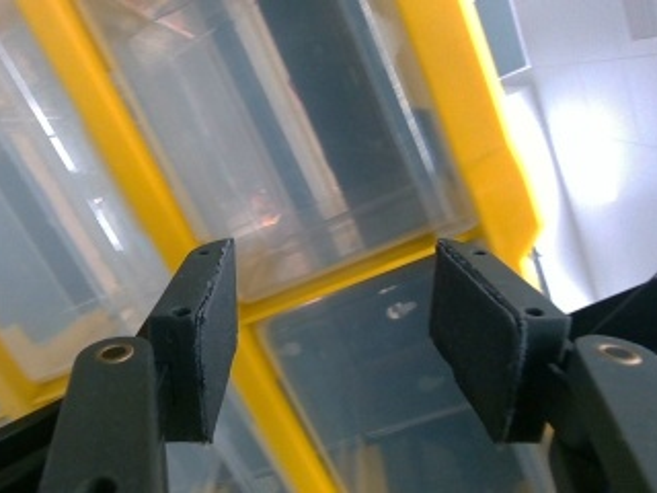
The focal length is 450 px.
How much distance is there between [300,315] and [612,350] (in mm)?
97

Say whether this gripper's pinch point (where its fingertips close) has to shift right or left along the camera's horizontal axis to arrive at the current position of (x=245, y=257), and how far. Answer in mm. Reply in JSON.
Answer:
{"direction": "left", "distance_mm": 29}

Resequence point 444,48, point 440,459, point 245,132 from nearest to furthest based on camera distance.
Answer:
1. point 444,48
2. point 245,132
3. point 440,459

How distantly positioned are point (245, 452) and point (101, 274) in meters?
0.09

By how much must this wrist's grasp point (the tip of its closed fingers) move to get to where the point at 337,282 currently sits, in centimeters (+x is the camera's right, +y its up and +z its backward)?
(0.2, -0.5, -3.2)

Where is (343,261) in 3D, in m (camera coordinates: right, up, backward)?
(0.005, -0.005, -0.148)

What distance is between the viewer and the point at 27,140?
138mm

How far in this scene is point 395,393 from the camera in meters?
0.16

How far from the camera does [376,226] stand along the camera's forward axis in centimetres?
14.5

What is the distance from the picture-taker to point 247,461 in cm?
16.8

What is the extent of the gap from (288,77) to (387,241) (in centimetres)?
6.0

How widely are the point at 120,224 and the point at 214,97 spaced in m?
0.05

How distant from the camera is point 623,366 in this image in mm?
68

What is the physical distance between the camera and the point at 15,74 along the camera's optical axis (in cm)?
12.8

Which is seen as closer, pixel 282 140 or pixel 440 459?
pixel 282 140

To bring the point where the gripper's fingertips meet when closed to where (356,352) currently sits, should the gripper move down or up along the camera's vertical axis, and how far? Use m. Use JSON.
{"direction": "down", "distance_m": 0.030}

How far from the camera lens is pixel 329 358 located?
0.16m

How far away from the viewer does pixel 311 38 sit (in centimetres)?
13.0

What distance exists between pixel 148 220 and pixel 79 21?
61mm

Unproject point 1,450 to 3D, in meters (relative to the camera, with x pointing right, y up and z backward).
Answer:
(-0.045, -0.028, -0.058)

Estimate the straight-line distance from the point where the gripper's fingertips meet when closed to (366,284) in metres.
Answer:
0.04

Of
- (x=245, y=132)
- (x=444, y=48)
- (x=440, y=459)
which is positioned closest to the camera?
(x=444, y=48)

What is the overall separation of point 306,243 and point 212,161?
0.04m

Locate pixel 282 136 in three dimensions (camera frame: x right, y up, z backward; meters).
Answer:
(-0.015, 0.035, -0.140)

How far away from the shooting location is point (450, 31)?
0.383ft

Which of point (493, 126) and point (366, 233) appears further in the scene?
point (366, 233)

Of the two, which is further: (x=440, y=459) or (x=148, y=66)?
(x=440, y=459)
